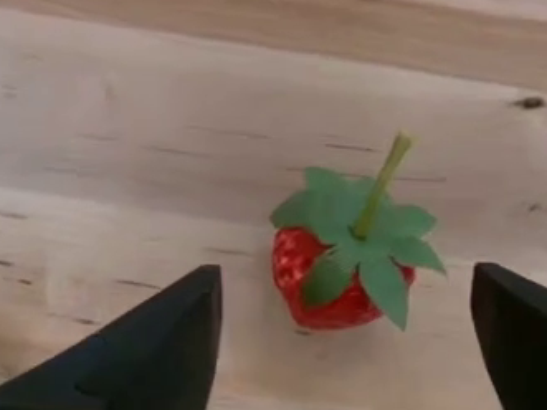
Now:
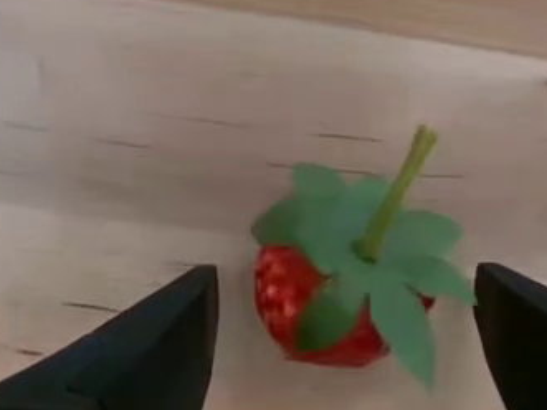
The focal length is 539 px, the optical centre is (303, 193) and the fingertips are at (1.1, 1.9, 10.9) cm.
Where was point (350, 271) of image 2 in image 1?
[345, 245]
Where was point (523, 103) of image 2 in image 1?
[491, 120]
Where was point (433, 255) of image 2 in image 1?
[412, 236]
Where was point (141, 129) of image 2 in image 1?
[185, 140]
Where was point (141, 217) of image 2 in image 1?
[182, 209]
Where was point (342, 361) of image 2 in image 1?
[340, 316]
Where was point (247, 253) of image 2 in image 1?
[266, 236]
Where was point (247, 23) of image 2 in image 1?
[270, 57]
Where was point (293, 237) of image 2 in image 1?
[302, 219]
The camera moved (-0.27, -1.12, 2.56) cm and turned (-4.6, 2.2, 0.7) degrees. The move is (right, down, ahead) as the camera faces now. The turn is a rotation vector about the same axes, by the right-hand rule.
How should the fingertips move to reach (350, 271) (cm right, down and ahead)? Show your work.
In image 1: (345, 245)
Lens distortion: small
With the camera's turn undone = (345, 245) rotated by (4.6, -2.2, -0.7) degrees = (324, 201)
Shift in y = 201 - 271 = -70 px
Pixels from centre = 201 - 193 = 8 px
Depth = (focal length * move down - pixels from centre * move ahead) / shift = (539 * (-1.12) - 8 * 2.56) / (-70) = (-603.68 - 20.48) / (-70) = -624.16 / (-70) = 8.9 cm
Right of the camera = (x - centre x) * depth / focal length = (350 - 303) * 8.9 / 539 = 0.8 cm
Down from the camera = (y - centre y) * depth / focal length = (271 - 193) * 8.9 / 539 = 1.3 cm
Offset = (right, down, depth) - fingertips = (0.8, 1.3, 8.9) - (1.1, 1.9, 10.9) = (-0.3, -0.6, -2.0) cm
If I closed now, would that point be between the fingertips? maybe
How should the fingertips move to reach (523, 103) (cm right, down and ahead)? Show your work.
In image 1: (491, 120)
Lens distortion: small
With the camera's turn undone = (491, 120) rotated by (4.6, -2.2, -0.7) degrees = (469, 74)
Shift in x = 469 - 523 = -54 px
Pixels from centre = 469 - 303 = 166 px
Depth = (focal length * move right - pixels from centre * move ahead) / shift = (539 * (-0.27) - 166 * 2.56) / (-54) = (-145.53 - 424.96) / (-54) = -570.49 / (-54) = 10.6 cm
Right of the camera = (x - centre x) * depth / focal length = (523 - 303) * 10.6 / 539 = 4.3 cm
Down from the camera = (y - centre y) * depth / focal length = (103 - 193) * 10.6 / 539 = -1.8 cm
Offset = (right, down, depth) - fingertips = (4.3, -1.8, 10.6) - (1.1, 1.9, 10.9) = (3.2, -3.7, -0.3) cm
If I closed now, would that point be between the fingertips? no
